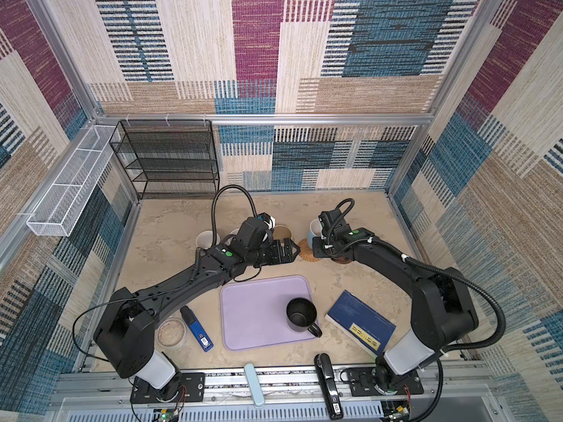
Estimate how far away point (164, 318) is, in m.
0.478
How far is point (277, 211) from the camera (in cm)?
116.8
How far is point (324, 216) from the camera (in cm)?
74.8
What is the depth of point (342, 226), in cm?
72.4
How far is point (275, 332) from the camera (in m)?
0.844
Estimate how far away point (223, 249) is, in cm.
61.3
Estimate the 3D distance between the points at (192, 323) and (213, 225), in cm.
33.9
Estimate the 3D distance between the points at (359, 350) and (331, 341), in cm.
8.4
